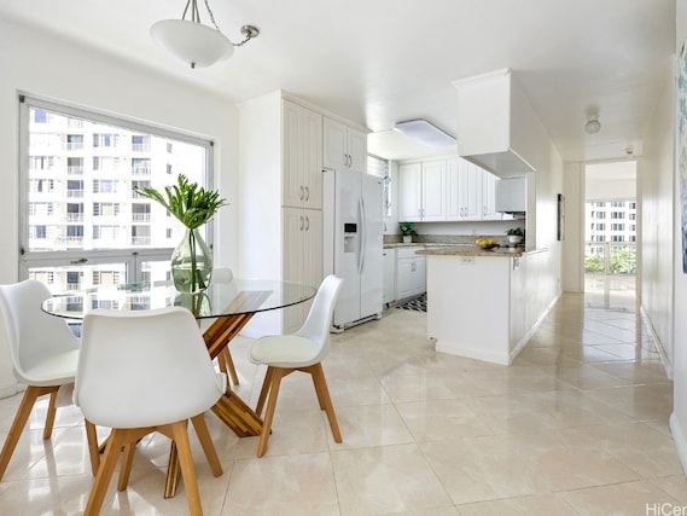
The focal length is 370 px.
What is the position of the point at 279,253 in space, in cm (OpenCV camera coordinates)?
(-62, -5, 366)

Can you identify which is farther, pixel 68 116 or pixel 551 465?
pixel 68 116

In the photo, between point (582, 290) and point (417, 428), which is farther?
point (582, 290)

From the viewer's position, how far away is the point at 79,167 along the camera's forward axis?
3.03 m

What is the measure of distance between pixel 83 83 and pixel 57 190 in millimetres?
826

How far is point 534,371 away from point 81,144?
3988 millimetres

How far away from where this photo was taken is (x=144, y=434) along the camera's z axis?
1361mm

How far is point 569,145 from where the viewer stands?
5471 millimetres

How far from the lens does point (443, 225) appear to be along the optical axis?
671 centimetres

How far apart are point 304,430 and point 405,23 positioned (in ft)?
8.44

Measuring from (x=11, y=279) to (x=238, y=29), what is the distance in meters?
2.27

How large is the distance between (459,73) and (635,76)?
1.55m

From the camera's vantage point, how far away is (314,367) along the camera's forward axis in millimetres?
1959

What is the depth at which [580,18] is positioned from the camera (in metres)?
2.32

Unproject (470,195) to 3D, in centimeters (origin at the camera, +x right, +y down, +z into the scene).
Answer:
(212, -105, 612)

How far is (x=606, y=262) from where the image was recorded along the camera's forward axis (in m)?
8.45

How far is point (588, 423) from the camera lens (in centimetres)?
204

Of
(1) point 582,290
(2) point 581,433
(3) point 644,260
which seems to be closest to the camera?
(2) point 581,433

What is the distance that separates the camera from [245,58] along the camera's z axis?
297cm

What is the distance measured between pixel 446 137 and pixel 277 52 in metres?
2.77

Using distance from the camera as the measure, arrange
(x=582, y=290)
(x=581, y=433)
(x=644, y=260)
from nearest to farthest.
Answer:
(x=581, y=433), (x=644, y=260), (x=582, y=290)

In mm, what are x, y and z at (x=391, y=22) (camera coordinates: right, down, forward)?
(318, -1534, 2420)

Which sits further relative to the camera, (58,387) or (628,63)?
(628,63)
